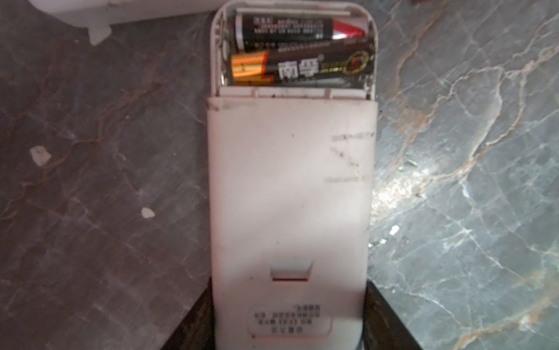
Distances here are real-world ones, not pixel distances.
Please compute the straight-line distance between pixel (555, 105) and pixel (513, 8).
3.7 cm
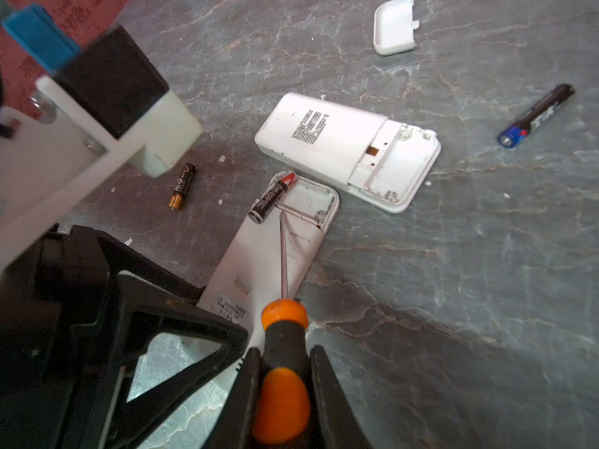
Please compute the straight-line distance between pixel (570, 131) and pixel (9, 133).
26.2 cm
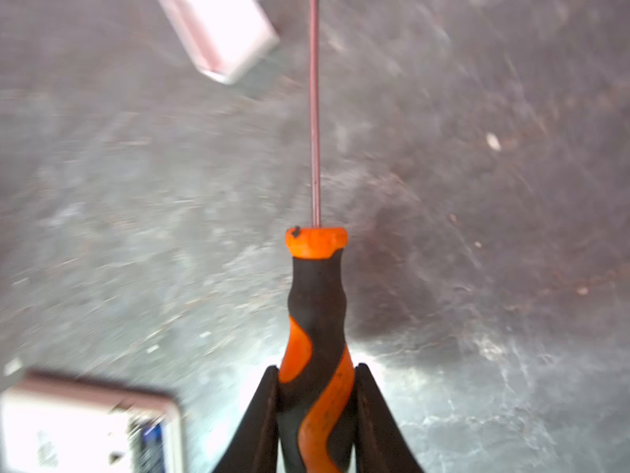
Please compute the straight-line distance between pixel (117, 298) and pixel (277, 340).
10.6 cm
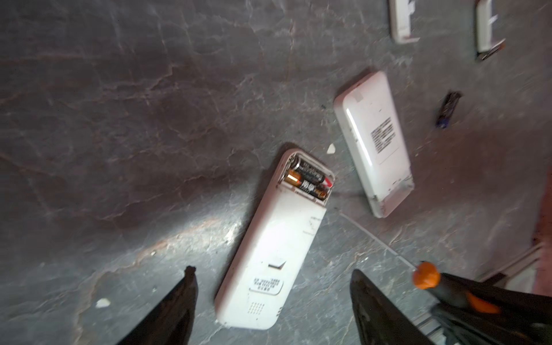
Please compute the straight-line distance between pixel (224, 202) and pixel (340, 161).
11.0 cm
